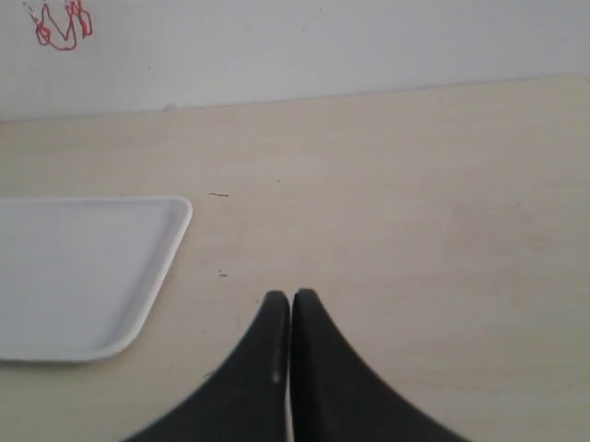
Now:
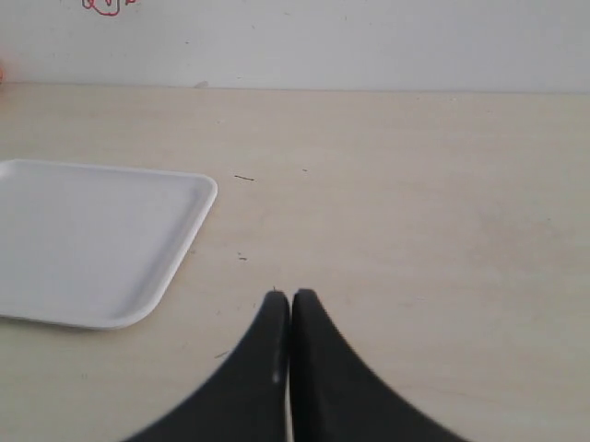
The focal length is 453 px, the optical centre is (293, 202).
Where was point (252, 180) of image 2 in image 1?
[226, 196]
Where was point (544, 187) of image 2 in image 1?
[510, 171]
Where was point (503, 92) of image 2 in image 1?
[464, 84]
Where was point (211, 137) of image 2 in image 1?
[182, 158]
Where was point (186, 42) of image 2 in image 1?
[149, 67]
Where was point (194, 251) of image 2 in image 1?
[173, 273]
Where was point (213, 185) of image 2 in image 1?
[187, 205]
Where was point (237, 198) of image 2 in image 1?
[213, 215]
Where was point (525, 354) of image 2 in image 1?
[507, 336]
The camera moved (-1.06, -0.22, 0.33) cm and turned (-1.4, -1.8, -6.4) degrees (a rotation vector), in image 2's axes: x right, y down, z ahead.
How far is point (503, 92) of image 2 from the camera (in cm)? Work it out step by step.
Same point in image 1: (464, 84)
Lens distortion: small
Without the rotation = (464, 84) rotated by (1.4, 1.8, 6.4) degrees = (495, 92)
Disparity in x = 495 - 503 = -8 px, too small to triangulate
Depth ≈ 63.7 cm
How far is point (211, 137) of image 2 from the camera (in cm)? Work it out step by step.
Same point in image 1: (182, 158)
Lens distortion: small
Without the rotation = (182, 158) rotated by (1.4, 1.8, 6.4) degrees = (203, 136)
Disparity in x = 203 - 211 = -8 px, too small to triangulate
Depth ≈ 55.9 cm
